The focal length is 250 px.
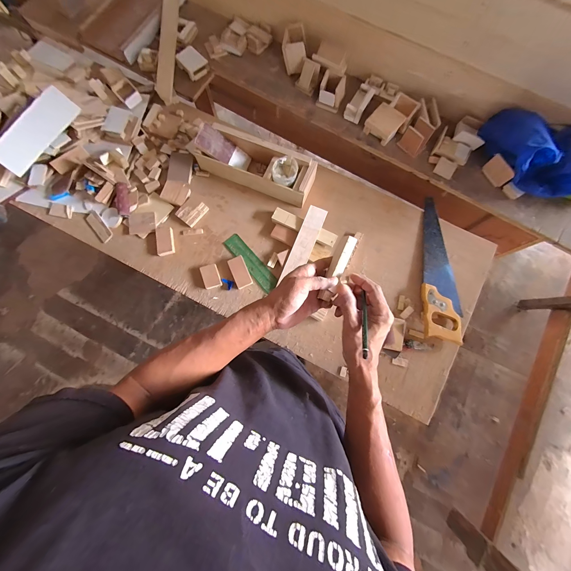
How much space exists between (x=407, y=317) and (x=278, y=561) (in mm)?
603

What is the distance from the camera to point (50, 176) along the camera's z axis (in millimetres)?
714

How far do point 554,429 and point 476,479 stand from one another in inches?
20.37

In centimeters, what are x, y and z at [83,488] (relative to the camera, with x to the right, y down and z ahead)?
(-13.2, 13.3, 16.7)

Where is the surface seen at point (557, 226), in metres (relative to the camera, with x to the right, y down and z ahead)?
(0.754, -0.163, 0.706)

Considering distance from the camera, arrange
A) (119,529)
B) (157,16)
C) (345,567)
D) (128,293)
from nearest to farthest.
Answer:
(119,529) → (345,567) → (157,16) → (128,293)

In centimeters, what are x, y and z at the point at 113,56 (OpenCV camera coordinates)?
(-57.4, -76.3, 85.0)

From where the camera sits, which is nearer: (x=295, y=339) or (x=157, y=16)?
(x=295, y=339)

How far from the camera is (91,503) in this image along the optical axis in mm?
160

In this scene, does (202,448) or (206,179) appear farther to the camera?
(206,179)

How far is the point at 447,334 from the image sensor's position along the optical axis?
64.4cm

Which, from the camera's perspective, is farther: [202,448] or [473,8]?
[473,8]

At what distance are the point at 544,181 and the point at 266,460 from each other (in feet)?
2.66

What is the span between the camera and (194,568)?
146 mm

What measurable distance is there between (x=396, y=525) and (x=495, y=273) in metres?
1.63

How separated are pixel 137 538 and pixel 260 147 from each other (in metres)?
0.79

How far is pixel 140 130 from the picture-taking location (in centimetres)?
75.1

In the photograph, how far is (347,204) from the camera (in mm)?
743

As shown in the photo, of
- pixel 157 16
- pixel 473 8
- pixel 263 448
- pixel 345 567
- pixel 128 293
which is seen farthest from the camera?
pixel 128 293

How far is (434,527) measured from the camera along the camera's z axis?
1.23 metres

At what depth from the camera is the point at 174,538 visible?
15.5 centimetres

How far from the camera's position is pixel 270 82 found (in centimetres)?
81.8

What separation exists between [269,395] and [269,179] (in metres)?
0.54
